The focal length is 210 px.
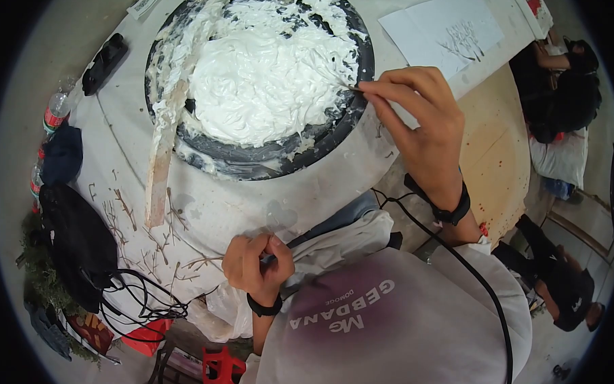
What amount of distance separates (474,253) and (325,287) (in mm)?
241

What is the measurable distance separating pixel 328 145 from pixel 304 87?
6.9 cm

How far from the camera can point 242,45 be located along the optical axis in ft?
0.57

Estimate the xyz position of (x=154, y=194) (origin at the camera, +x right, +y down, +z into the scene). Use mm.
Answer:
(-165, 3, 180)

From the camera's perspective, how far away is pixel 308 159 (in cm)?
22.8

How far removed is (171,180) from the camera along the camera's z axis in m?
0.25

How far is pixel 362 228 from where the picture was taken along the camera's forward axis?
386mm

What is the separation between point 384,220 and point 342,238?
4.55 inches

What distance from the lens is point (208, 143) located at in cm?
20.7

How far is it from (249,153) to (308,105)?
0.08m

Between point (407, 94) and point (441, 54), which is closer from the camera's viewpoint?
point (407, 94)

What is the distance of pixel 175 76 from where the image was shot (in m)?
0.16

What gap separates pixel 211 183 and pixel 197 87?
125 mm

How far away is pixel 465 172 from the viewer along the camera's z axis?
563mm

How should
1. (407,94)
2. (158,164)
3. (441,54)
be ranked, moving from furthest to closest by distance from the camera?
(441,54), (158,164), (407,94)

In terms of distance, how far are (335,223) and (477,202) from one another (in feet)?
2.14

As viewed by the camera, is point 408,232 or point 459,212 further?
point 408,232

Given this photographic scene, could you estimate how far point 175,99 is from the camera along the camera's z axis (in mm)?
170

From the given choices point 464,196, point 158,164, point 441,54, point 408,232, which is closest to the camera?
point 158,164

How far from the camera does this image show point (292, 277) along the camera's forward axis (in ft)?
1.29

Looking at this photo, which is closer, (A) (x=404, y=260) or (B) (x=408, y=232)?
(A) (x=404, y=260)

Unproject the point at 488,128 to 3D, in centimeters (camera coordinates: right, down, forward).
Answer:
(67.1, -23.4, 52.4)

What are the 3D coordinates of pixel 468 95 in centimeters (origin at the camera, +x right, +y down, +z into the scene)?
(54.0, -32.2, 48.4)
